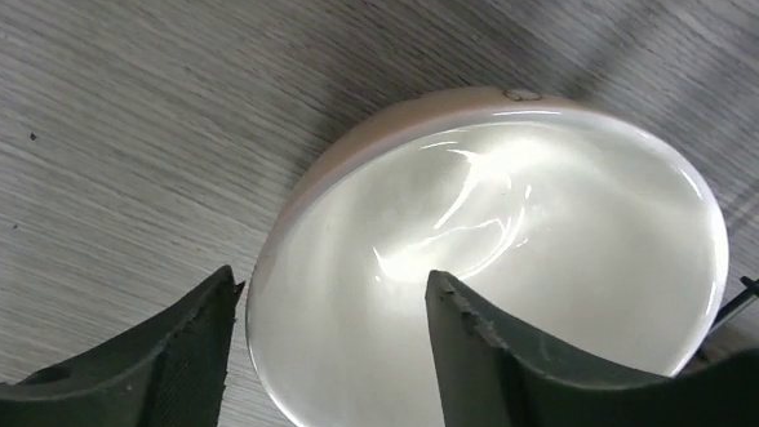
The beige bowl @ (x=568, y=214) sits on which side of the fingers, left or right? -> Right.
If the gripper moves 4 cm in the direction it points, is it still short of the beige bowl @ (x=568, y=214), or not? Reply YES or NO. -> NO.
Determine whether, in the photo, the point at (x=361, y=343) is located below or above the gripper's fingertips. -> Below.
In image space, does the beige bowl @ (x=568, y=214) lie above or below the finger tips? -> Above.
